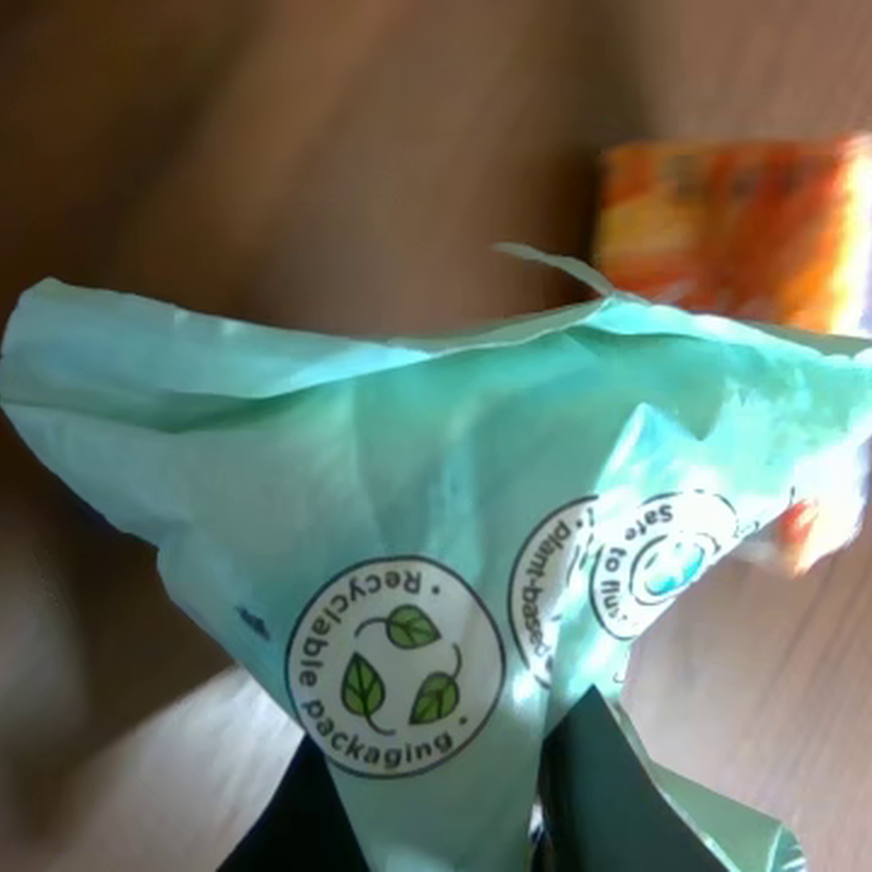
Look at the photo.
**Where is the teal packet relative to my fingertips, in my own frame, in centimetres?**
0.0 centimeters to the left, 3.8 centimeters up and 1.4 centimeters back, gripper frame.

